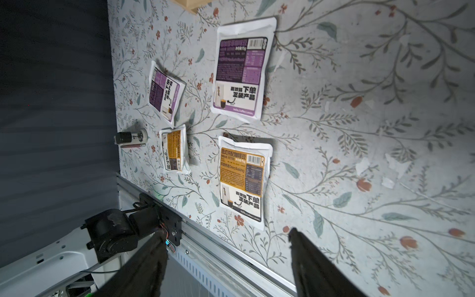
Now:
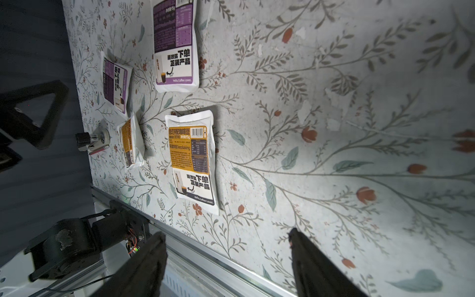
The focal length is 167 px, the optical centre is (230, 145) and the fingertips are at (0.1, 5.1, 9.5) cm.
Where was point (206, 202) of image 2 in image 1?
[252, 218]
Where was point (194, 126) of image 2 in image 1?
[251, 153]
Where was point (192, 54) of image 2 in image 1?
[258, 92]
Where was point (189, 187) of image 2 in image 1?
[236, 201]
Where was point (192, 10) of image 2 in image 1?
[264, 55]
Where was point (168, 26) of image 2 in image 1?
[235, 62]
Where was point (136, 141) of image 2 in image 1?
[184, 151]
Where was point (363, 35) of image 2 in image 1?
[427, 121]
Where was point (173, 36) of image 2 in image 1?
[240, 72]
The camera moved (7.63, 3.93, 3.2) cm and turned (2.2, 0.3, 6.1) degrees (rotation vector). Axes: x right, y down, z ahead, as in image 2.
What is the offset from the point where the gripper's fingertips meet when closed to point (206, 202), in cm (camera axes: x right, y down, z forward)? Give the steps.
Same point in image 1: (252, 218)
Lens distortion: small
Without the rotation = (252, 218) rotated by (-2.2, -0.3, -6.1) degrees = (260, 223)
Disparity in x = 260 − 206 = 54 px
Pixels from centre = 260 − 230 = 30 px
Depth = (focal length × move right − pixels from centre × move ahead) / disparity = (167 × 7.63 − 30 × 3.2) / 54 = (1274.21 − 96) / 54 = 1178.21 / 54 = 21.8 cm
Right of the camera ≈ -3.1 cm
Down from the camera ≈ 7.0 cm
From the fingertips = (right, down, depth) − fingertips = (-3.1, 7.0, 21.8) − (0.1, 5.1, 9.5) = (-3.2, 1.9, 12.3) cm
Is that point where the fingertips would close? no
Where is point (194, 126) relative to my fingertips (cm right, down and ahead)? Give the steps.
Same point in image 1: (251, 153)
Lens distortion: small
Without the rotation = (251, 153) rotated by (-2.2, -0.3, -6.1) degrees = (251, 157)
Disparity in x = 251 − 194 = 57 px
Pixels from centre = 251 − 230 = 21 px
Depth = (focal length × move right − pixels from centre × move ahead) / disparity = (167 × 7.63 − 21 × 3.2) / 57 = (1274.21 − 67.2) / 57 = 1207.01 / 57 = 21.2 cm
Right of the camera = (x − centre x) × depth / focal length = (194 − 230) × 21.2 / 167 = -4.6 cm
Down from the camera = (y − centre y) × depth / focal length = (126 − 145) × 21.2 / 167 = -2.4 cm
From the fingertips = (right, down, depth) − fingertips = (-4.6, -2.4, 21.2) − (0.1, 5.1, 9.5) = (-4.7, -7.5, 11.7) cm
Is that point where the fingertips would close? no
